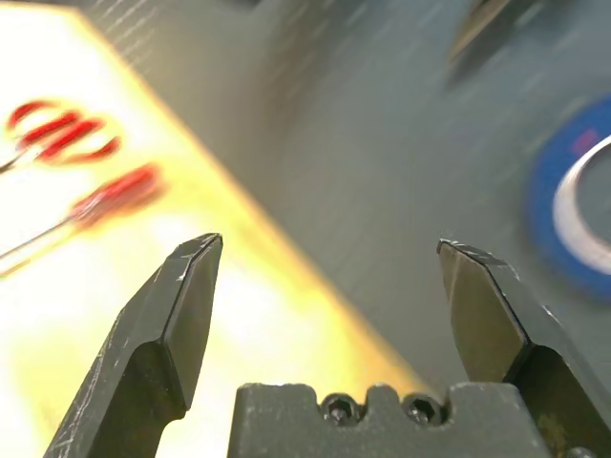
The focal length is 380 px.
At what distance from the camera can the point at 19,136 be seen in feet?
1.154

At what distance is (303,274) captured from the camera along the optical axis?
1.218 ft

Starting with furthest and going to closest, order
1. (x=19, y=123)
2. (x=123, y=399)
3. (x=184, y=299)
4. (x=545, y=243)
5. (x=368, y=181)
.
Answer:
(x=19, y=123) → (x=368, y=181) → (x=545, y=243) → (x=184, y=299) → (x=123, y=399)

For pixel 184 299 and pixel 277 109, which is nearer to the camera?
pixel 184 299

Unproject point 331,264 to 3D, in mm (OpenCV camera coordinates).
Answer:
(27, 36, 345)

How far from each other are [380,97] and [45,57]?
42.3 cm

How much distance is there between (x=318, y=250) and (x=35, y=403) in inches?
9.06

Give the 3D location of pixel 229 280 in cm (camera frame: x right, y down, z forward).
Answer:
(-6.3, 4.8, 33.3)

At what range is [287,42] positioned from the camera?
30.5cm

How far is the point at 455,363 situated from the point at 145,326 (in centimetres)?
27.5

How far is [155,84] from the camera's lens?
440 millimetres

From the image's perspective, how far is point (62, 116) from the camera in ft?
1.255

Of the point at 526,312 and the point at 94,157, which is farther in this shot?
the point at 94,157

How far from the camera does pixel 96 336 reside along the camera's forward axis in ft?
0.831

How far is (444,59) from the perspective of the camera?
0.234 metres

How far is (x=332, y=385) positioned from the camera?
0.299m

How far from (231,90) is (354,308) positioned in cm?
23.6

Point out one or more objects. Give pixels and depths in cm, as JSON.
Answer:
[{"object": "scissors", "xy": [57, 134], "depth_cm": 37.0}]
